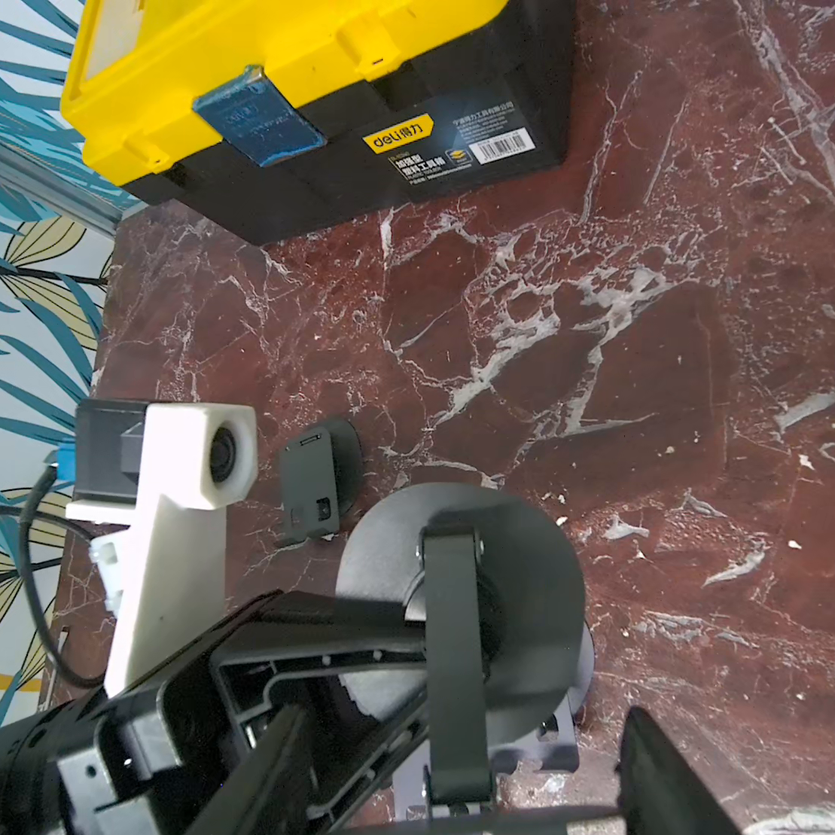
[request] What's the approach-axis offset to the yellow toolbox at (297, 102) from the fingertips? In cm, please. Number only.
[reply] 29.9
[request] How far above or below the gripper's pointing line does the yellow toolbox sit in the in-hand camera? In cm, please. Number only. Positive means up.
[reply] 12.4
[request] Looking at the image, is the yellow toolbox situated on the gripper's left or right?
[reply] left
